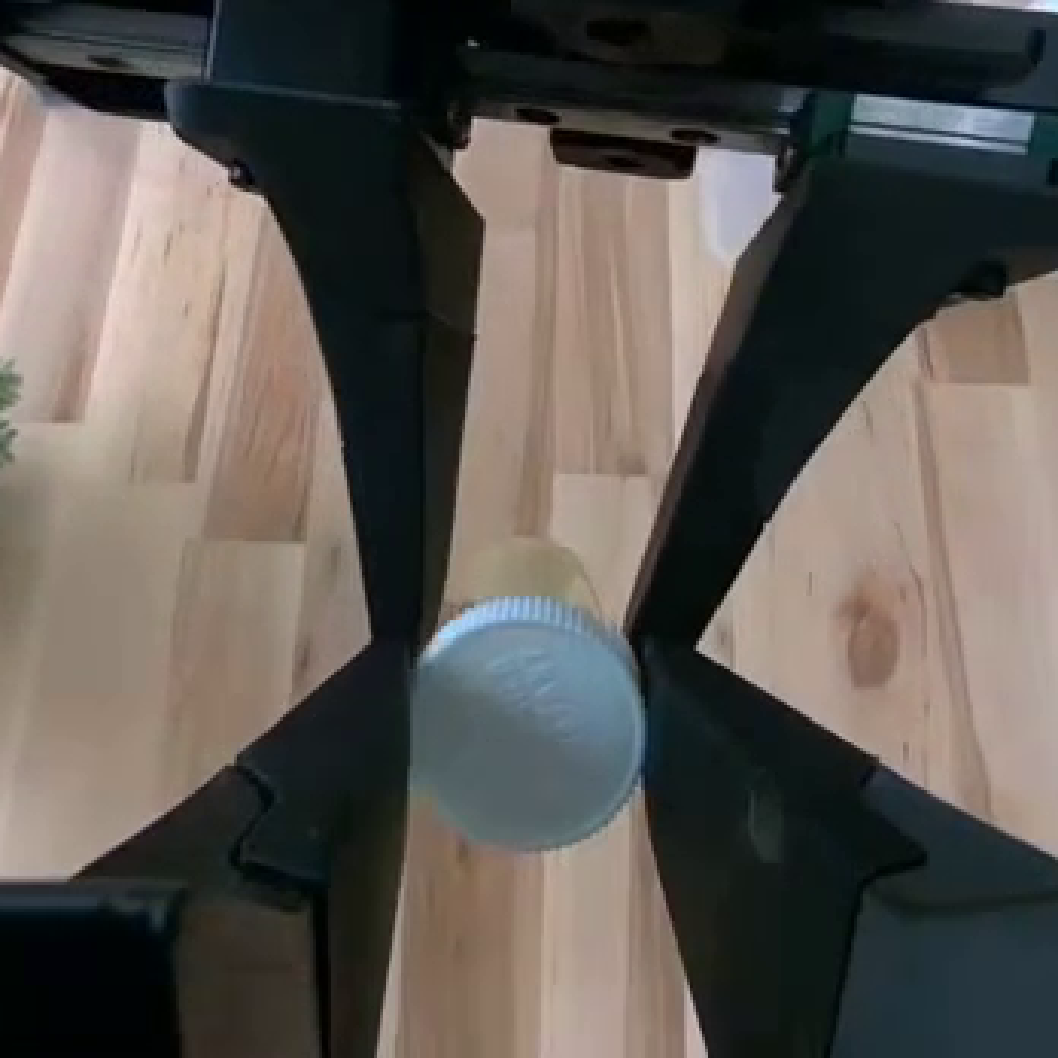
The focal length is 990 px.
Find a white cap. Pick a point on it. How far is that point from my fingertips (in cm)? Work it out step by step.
Where the fingertips would meet: at (535, 691), depth ~ 11.0 cm
White cap: at (530, 719), depth ~ 10.1 cm
Ahead = object depth - fingertip depth = 10.1 - 11.0 = -0.9 cm
Right of the fingertips ~ -0.1 cm
Down from the fingertips ~ 0.2 cm
Distance = sqrt(ahead**2 + right**2 + down**2) = sqrt((-0.9)**2 + (-0.1)**2 + 0.2**2) = 0.9 cm
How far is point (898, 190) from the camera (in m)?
0.11
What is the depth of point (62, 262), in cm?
39.2
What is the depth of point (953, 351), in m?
0.36
